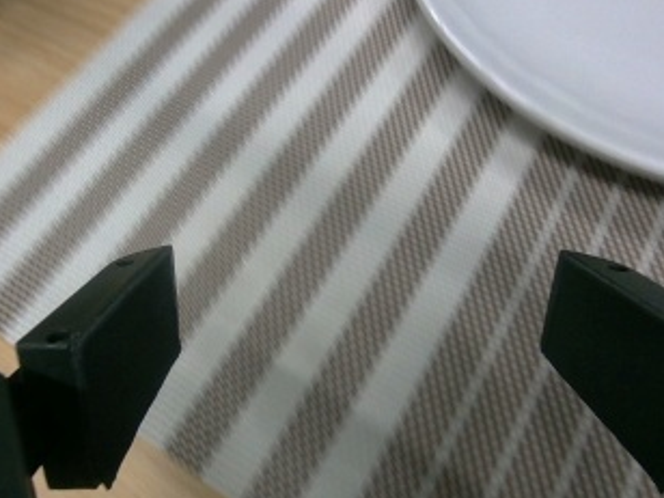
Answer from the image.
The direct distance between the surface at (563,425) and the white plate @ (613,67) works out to 112 millimetres.
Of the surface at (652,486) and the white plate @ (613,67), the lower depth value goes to the surface at (652,486).
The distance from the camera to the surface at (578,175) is 139 millimetres.
